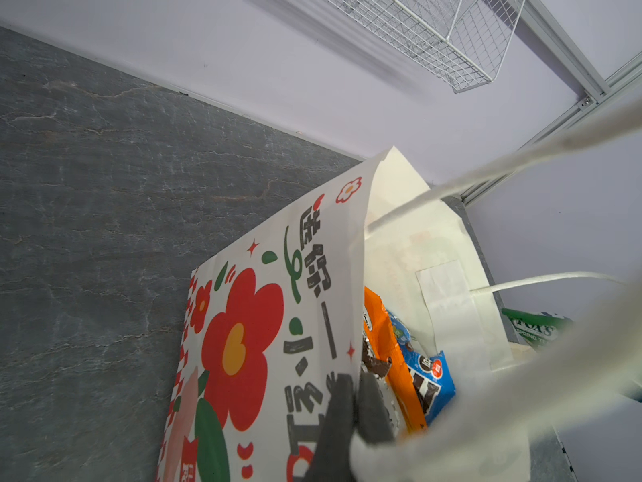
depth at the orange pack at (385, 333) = 21.2 cm
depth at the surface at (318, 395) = 10.7 cm
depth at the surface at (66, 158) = 36.3 cm
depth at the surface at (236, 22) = 44.2 cm
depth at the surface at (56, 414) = 26.1 cm
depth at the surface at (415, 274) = 24.6 cm
